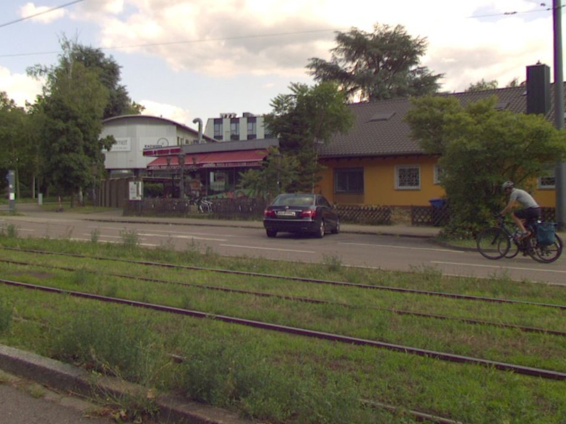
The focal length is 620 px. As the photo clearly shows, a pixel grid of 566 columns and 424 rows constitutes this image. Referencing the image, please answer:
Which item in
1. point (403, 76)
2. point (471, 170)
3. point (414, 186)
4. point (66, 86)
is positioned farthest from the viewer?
point (403, 76)

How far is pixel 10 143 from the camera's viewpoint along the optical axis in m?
66.5

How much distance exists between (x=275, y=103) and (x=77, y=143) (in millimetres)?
16179

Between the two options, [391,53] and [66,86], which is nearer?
[66,86]

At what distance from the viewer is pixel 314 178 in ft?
110

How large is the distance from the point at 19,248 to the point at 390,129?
86.6 feet

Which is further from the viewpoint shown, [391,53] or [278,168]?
[391,53]

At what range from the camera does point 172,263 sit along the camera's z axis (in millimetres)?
12077

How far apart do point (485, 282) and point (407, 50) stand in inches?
2222

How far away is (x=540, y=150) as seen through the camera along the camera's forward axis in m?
16.9

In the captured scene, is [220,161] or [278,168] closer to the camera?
[278,168]

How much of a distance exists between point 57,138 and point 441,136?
31307 millimetres

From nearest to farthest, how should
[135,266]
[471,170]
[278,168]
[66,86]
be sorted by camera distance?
[135,266] < [471,170] < [278,168] < [66,86]

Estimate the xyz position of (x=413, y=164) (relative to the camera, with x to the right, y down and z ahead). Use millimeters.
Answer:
(6917, -2490, 33561)

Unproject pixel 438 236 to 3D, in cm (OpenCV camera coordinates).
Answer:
(507, 76, 2086)

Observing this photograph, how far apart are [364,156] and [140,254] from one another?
21.9 m

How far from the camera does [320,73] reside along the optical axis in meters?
65.6

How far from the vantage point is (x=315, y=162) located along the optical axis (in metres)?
33.5

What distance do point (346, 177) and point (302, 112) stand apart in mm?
5098

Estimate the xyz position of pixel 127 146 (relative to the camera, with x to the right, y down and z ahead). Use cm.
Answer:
(-1753, -716, 6808)

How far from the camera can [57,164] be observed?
42.3 meters

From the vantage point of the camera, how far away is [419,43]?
6062 cm

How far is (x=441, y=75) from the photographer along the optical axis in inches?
2575
